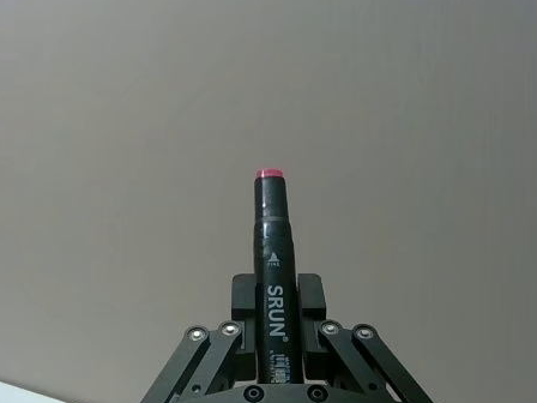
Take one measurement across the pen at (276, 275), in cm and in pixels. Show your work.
Actual size: about 1.4 cm
Opposite edges: (255, 277), (295, 275)
Size in pixels = sqrt((295 - 255)^2 + (277 - 275)^2) = 40 px
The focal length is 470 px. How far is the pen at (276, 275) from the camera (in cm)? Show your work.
Distance = focal length * actual size / size in pixels = 470 * 1.4 / 40 = 16.4 cm
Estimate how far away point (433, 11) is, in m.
0.287
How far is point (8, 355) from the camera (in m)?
0.512
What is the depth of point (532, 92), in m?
0.268
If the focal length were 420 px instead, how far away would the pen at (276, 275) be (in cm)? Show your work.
Distance = focal length * actual size / size in pixels = 420 * 1.4 / 40 = 14.7 cm
